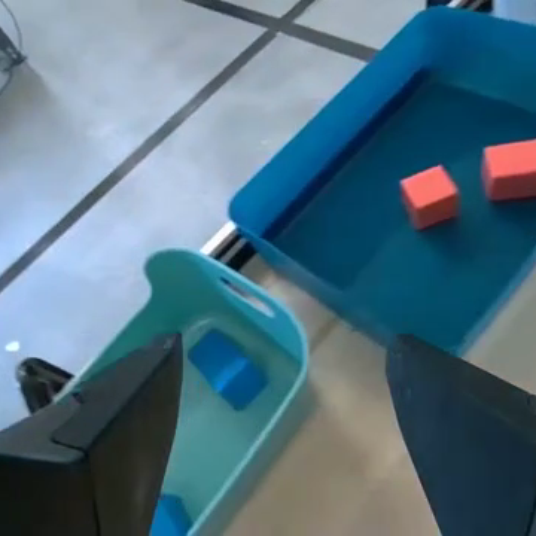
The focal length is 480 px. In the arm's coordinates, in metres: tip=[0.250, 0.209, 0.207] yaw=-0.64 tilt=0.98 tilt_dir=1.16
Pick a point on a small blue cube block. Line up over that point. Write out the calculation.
Small blue cube block: pixel (173, 508)
Where the gripper would land: (387, 502)
Error right in the image ≈ -0.131 m
Error up in the image ≈ 0.000 m
Image right, in the arm's axes = (cos(yaw), sin(yaw)) = (cos(-0.64), sin(-0.64)) = (0.802, -0.597)
Image up, in the arm's axes = (-sin(yaw), cos(yaw)) = (0.597, 0.802)
Move = error right · image right + error up · image up = -0.131 · (0.802, -0.597) + 0.000 · (0.597, 0.802) = (-0.105, 0.078) m
Target = tip + move = (0.250, 0.209) + (-0.105, 0.078) = (0.145, 0.287) m
Length of the move = √((-0.105)² + 0.078²) = 0.131 m
Lined up already (within 0.02 m)? 0.131 ≥ 0.02, so no
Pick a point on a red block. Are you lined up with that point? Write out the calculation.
Red block: pixel (533, 168)
Where the gripper would land: (387, 502)
Error right in the image ≈ 0.131 m
Error up in the image ≈ 0.196 m
Image right, in the arm's axes = (cos(yaw), sin(yaw)) = (cos(-0.64), sin(-0.64)) = (0.802, -0.597)
Image up, in the arm's axes = (-sin(yaw), cos(yaw)) = (0.597, 0.802)
Move = error right · image right + error up · image up = 0.131 · (0.802, -0.597) + 0.196 · (0.597, 0.802) = (0.222, 0.079) m
Target = tip + move = (0.250, 0.209) + (0.222, 0.079) = (0.472, 0.288) m
Length of the move = √(0.222² + 0.079²) = 0.236 m
Lined up (within 0.02 m)? 0.236 ≥ 0.02, so no
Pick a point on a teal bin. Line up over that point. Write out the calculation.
Teal bin: pixel (206, 300)
Where the gripper would land: (387, 502)
Error right in the image ≈ -0.110 m
Error up in the image ≈ 0.140 m
Image right, in the arm's axes = (cos(yaw), sin(yaw)) = (cos(-0.64), sin(-0.64)) = (0.802, -0.597)
Image up, in the arm's axes = (-sin(yaw), cos(yaw)) = (0.597, 0.802)
Move = error right · image right + error up · image up = -0.110 · (0.802, -0.597) + 0.140 · (0.597, 0.802) = (-0.005, 0.178) m
Target = tip + move = (0.250, 0.209) + (-0.005, 0.178) = (0.245, 0.387) m
Length of the move = √((-0.005)² + 0.178²) = 0.178 m
Lined up already (within 0.02 m)? 0.178 ≥ 0.02, so no
